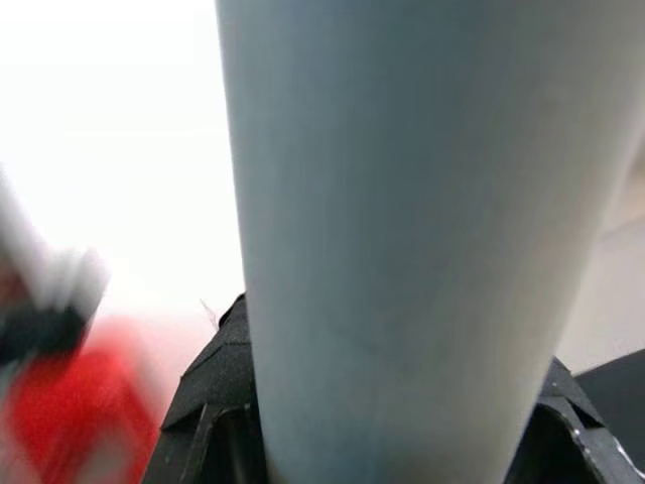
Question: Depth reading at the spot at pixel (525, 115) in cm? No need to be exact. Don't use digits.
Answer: four centimetres

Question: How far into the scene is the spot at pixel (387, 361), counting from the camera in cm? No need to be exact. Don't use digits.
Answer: five centimetres

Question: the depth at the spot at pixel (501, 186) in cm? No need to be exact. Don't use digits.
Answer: four centimetres

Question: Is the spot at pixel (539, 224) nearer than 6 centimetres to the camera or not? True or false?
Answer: true

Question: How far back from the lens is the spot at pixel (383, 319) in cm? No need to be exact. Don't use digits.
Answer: five centimetres

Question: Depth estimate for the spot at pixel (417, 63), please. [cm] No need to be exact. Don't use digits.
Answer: four centimetres

